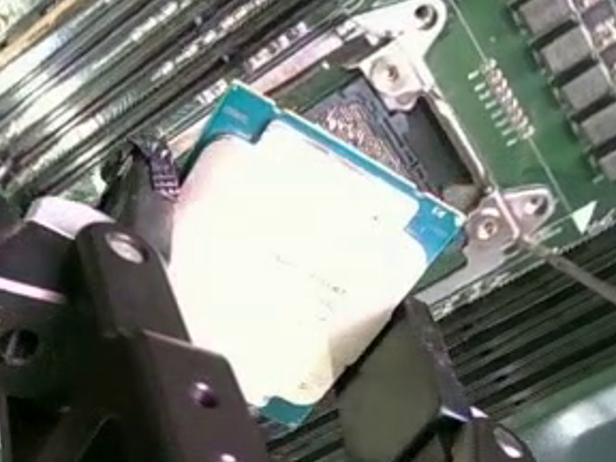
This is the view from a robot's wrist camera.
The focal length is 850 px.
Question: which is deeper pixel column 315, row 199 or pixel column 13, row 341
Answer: Pixel column 315, row 199

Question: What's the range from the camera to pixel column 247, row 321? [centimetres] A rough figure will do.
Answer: 15 cm

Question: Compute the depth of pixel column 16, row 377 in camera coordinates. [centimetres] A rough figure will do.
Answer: 10 cm

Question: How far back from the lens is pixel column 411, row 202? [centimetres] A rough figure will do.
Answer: 14 cm

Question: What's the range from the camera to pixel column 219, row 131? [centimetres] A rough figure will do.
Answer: 14 cm

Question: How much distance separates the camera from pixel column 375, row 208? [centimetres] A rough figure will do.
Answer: 14 cm

